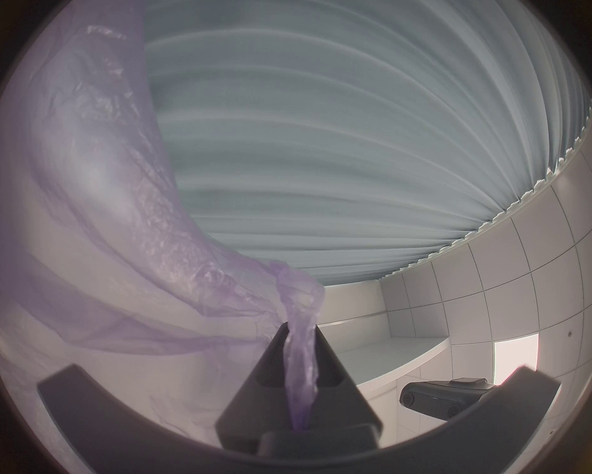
Of point [347, 154] and point [379, 123], the one nearer the lens is point [379, 123].
The distance between the lens and point [442, 226] is 102 centimeters.
The depth of point [401, 249] exceeds that of point [314, 138] by 96 centimeters.
Relative to the camera, point [347, 267] sits at a depth of 170 centimeters.
The camera's distance to point [420, 158] comes out to 47 centimeters.
Between point [442, 226] and point [379, 123], the distance is 116 centimeters.
The distance from point [347, 154] to point [347, 267] is 142 centimeters.
